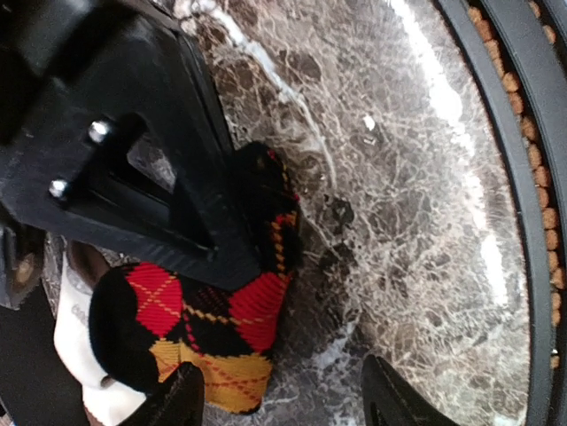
How far does pixel <482, 96> lie from the point of view of this shot in centimetres? A rough figure will do. Format: JSON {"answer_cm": 8}
How far does pixel <482, 399> lie from the point of view of this shot in centimetres? A rough figure will do. Format: JSON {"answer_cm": 9}
How far does pixel <529, 260> lie from the point of view of this shot in centimetres? A rough figure will do. Format: JSON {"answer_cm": 8}
How far does pixel <241, 354> lie from the point of view of this shot in centimetres? A rough figure will do. Format: JSON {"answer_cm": 10}
